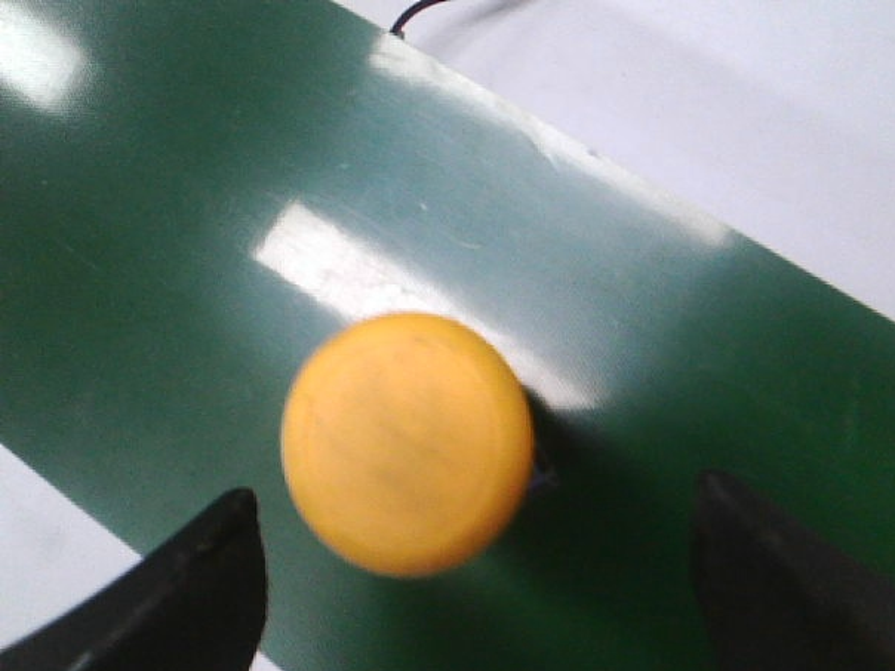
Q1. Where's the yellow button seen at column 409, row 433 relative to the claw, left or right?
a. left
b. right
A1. a. left

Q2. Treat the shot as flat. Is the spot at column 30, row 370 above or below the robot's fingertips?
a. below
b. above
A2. b. above

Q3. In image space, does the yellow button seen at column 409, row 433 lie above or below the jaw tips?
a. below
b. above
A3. b. above

